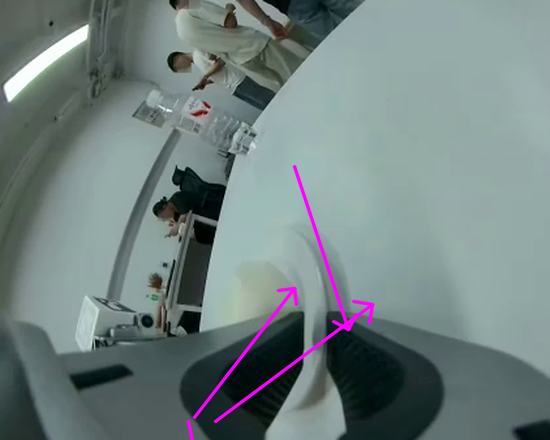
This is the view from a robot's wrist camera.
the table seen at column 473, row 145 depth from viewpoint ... 0.061 m
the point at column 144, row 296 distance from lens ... 2.241 m
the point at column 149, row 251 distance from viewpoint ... 2.459 m
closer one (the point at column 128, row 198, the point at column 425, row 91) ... The point at column 425, row 91
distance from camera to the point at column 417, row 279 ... 0.073 m
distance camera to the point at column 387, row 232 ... 0.095 m
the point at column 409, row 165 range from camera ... 0.092 m
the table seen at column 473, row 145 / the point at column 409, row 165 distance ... 0.036 m
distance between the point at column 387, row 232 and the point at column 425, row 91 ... 0.096 m
